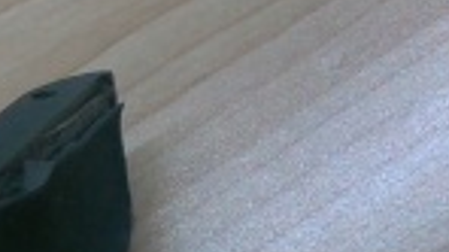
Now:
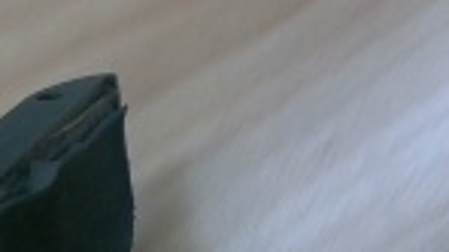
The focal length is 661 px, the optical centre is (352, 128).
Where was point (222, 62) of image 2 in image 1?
out of view
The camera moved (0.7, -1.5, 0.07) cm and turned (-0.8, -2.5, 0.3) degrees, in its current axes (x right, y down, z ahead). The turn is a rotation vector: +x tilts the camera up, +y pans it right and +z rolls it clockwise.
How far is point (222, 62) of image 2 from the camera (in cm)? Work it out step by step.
Match in image 1: out of view, so can't triangulate
Depth ≈ 11.8 cm
